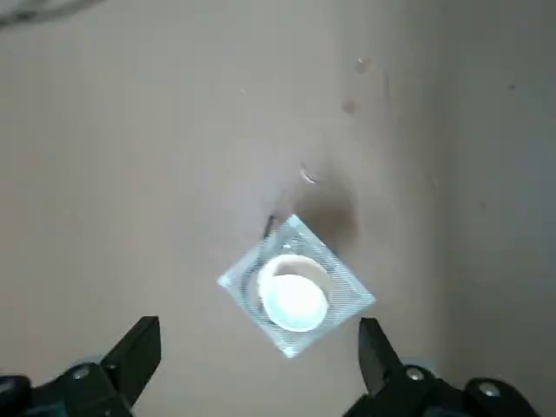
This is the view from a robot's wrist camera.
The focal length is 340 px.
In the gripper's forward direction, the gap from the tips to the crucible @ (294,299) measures 19.1 centimeters.
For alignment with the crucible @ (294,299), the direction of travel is right.
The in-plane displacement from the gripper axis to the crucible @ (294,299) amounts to 2.1 centimeters right and 6.4 centimeters down.
